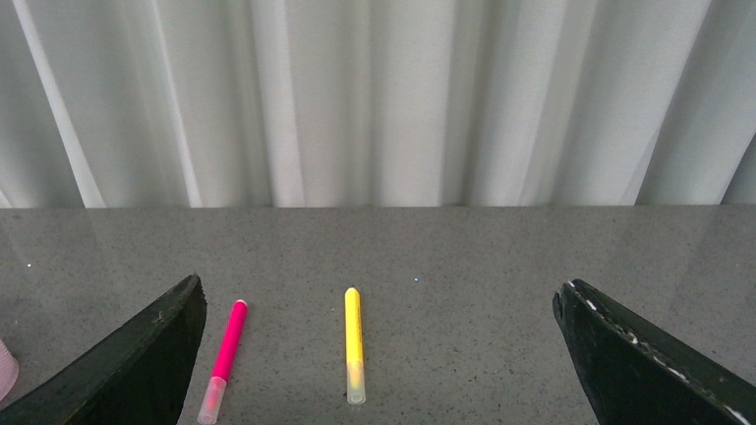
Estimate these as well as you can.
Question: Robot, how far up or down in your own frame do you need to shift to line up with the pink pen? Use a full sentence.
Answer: Viewed through the wrist-mounted camera, the pink pen is displaced vertically from the gripper's boresight by 25.2 cm down.

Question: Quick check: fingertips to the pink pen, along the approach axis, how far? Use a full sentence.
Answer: To be level with the pink pen, the gripper must still advance 14.3 cm.

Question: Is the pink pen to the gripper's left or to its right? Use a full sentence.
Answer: Aligning the TCP with the pink pen requires a shift to the left.

